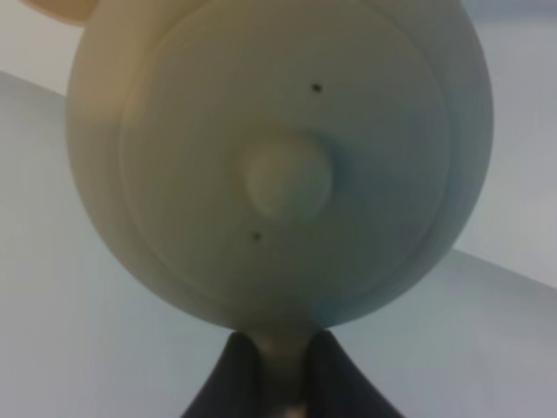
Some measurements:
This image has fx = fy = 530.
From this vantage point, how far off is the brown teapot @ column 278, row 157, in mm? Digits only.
87
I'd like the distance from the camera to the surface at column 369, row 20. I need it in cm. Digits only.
8.4
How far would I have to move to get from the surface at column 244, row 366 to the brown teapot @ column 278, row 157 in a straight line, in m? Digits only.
0.040
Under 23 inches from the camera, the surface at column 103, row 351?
Yes
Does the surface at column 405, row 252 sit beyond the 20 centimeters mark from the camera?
No
